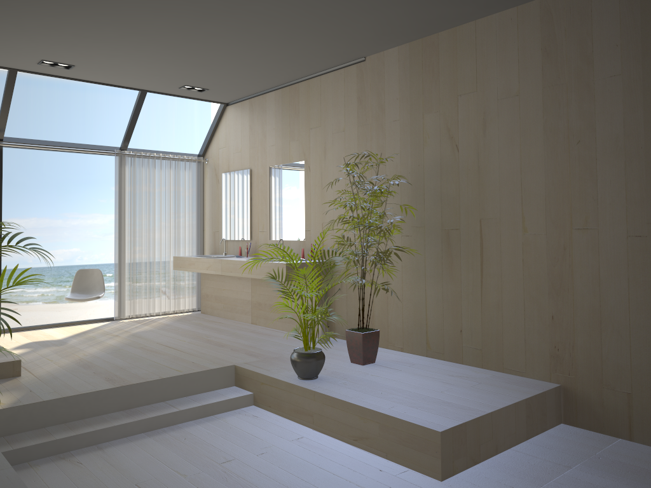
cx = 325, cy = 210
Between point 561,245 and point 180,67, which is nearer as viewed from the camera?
point 561,245

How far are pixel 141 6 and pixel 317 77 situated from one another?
2210 millimetres

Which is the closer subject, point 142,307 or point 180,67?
point 180,67

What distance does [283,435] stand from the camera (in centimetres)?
372

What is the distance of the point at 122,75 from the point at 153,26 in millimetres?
1628

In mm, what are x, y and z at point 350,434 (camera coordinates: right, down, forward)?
(158, 1417, 3546)

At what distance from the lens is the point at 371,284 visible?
463cm

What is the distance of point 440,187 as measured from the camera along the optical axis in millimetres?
4722

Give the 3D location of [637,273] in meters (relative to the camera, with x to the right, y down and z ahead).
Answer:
(1.97, 0.40, 3.55)

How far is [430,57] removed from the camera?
4826 mm

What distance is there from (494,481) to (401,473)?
497 millimetres

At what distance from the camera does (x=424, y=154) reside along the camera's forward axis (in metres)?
4.86

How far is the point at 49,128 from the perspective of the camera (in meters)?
15.9

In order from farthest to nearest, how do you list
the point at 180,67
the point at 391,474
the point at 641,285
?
the point at 180,67 → the point at 641,285 → the point at 391,474

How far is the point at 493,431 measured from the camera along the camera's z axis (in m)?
3.35

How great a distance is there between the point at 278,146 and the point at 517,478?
4.36 meters

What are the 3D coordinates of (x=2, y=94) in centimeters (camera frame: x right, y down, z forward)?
(-877, -315, 1527)

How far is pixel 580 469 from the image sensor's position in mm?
3154

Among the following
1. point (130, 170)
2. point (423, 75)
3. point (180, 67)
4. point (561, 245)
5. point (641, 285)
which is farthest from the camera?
point (130, 170)

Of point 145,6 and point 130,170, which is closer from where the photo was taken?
point 145,6

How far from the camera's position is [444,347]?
4.66 m

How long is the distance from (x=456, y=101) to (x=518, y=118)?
0.59 m

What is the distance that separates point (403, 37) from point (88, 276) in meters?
4.38
